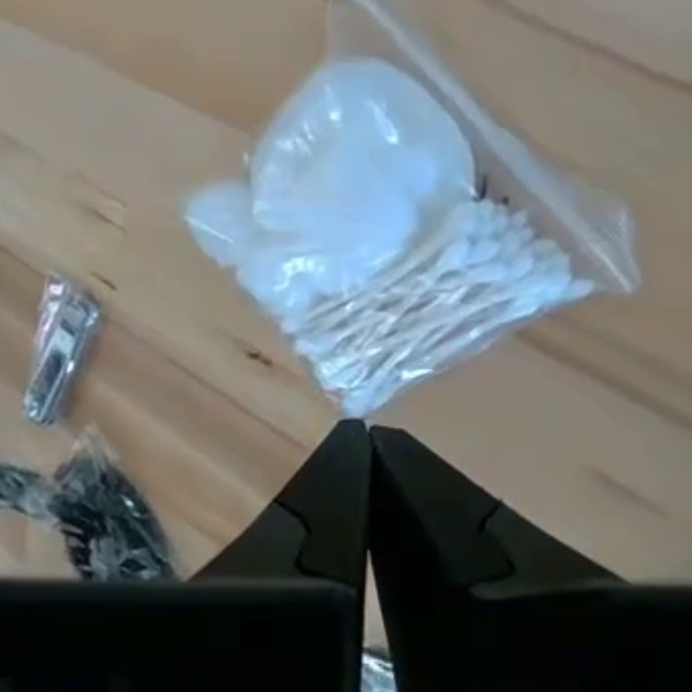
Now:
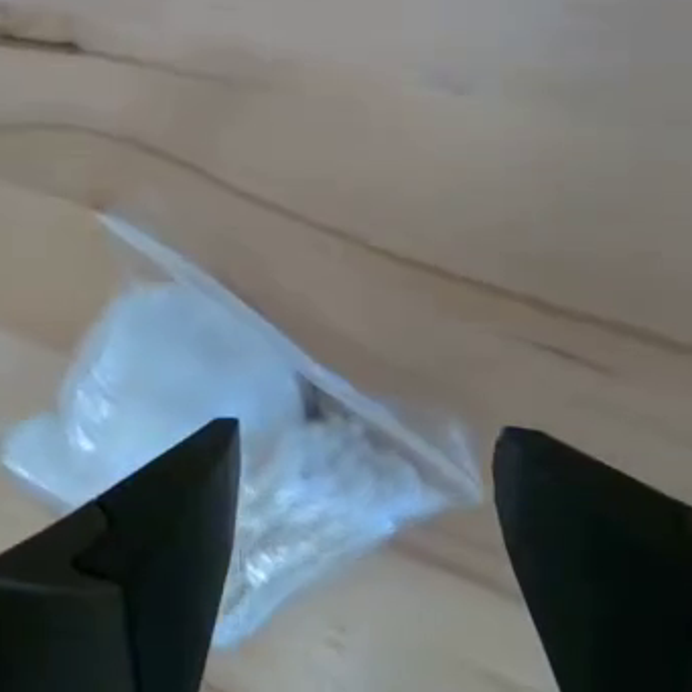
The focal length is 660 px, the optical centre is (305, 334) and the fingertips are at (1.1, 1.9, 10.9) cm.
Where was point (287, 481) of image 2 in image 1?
[452, 248]
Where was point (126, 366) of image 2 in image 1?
[320, 130]
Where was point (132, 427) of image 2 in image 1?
[307, 196]
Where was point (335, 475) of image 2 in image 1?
[500, 245]
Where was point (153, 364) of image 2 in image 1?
[343, 131]
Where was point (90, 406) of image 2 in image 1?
[274, 173]
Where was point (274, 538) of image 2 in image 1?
[416, 316]
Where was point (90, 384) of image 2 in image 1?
[277, 152]
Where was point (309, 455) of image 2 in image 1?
[477, 225]
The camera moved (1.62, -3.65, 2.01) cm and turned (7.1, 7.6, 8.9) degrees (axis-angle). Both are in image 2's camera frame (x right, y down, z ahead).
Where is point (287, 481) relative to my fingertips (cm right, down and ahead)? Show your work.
Match in image 1: (452, 248)
Lens distortion: small
Corrected for the turn = (452, 248) rotated by (-7.1, -7.6, -8.9) degrees = (353, 317)
Parallax in y = 317 - 481 = -164 px
Pixels from centre = 317 - 334 = -17 px
Depth = (focal length * move down - pixels from centre * move ahead) / parallax = (660 * (-3.65) - (-17) * 2.01) / (-164) = (-2409 - (-34.17)) / (-164) = -2374.83 / (-164) = 14.5 cm
Right of the camera = (x - centre x) * depth / focal length = (287 - 305) * 14.5 / 660 = -0.4 cm
Down from the camera = (y - centre y) * depth / focal length = (481 - 334) * 14.5 / 660 = 3.2 cm
From the fingertips = (right, down, depth) - fingertips = (-0.4, 3.2, 14.5) - (1.1, 1.9, 10.9) = (-1.5, 1.3, 3.6) cm
Between the fingers? no
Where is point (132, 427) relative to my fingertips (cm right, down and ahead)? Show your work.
Match in image 1: (307, 196)
Lens distortion: small
Corrected for the turn = (307, 196) rotated by (-7.1, -7.6, -8.9) degrees = (205, 287)
Parallax in y = 287 - 427 = -140 px
Pixels from centre = 287 - 334 = -47 px
Depth = (focal length * move down - pixels from centre * move ahead) / parallax = (660 * (-3.65) - (-47) * 2.01) / (-140) = (-2409 - (-94.47)) / (-140) = -2314.53 / (-140) = 16.5 cm
Right of the camera = (x - centre x) * depth / focal length = (132 - 305) * 16.5 / 660 = -4.3 cm
Down from the camera = (y - centre y) * depth / focal length = (427 - 334) * 16.5 / 660 = 2.3 cm
From the fingertips = (right, down, depth) - fingertips = (-4.3, 2.3, 16.5) - (1.1, 1.9, 10.9) = (-5.4, 0.4, 5.6) cm
Between the fingers? no
